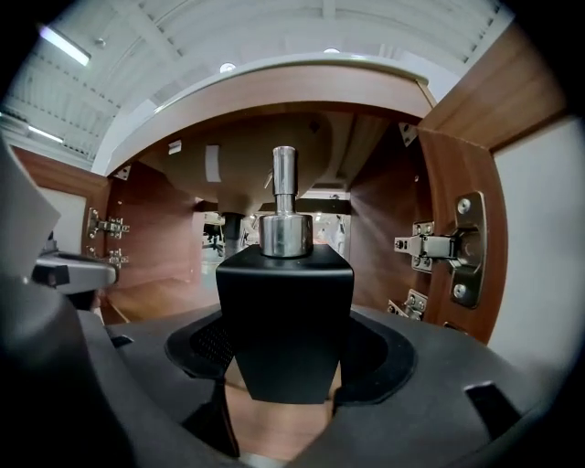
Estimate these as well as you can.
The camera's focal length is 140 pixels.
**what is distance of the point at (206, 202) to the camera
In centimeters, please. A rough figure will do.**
52

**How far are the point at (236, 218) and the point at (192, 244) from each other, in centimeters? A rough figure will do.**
35

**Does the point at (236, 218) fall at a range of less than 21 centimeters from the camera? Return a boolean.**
false

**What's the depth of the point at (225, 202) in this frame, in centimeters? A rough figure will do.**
27

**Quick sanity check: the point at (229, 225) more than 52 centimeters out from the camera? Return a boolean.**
false

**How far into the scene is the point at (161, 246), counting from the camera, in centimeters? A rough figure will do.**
35

